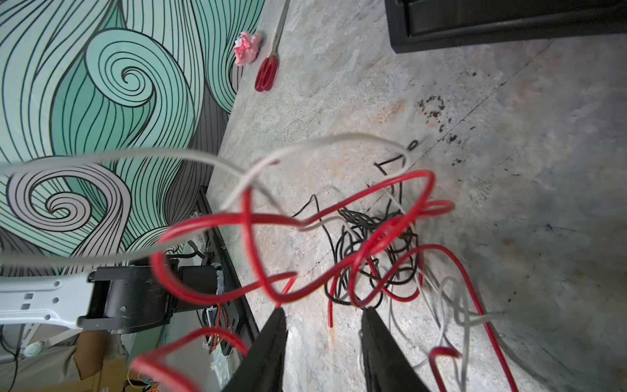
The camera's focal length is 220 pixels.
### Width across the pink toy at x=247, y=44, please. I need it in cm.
4.2

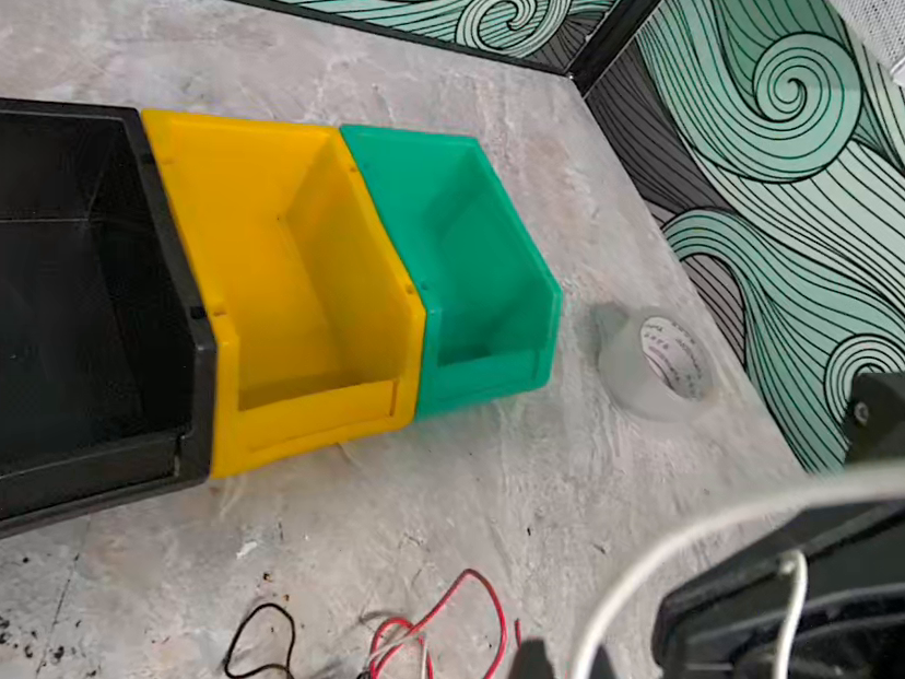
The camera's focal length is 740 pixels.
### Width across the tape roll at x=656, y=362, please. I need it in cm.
9.1

